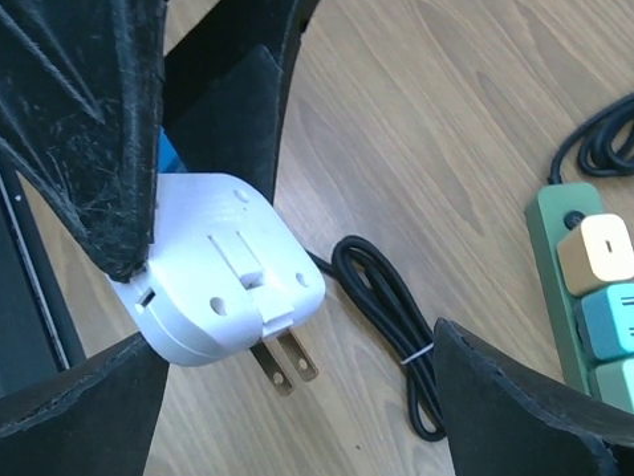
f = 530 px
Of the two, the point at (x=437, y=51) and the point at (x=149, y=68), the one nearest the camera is the point at (x=149, y=68).
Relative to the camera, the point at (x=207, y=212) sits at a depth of 156mm.
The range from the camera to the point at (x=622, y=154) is 418mm.
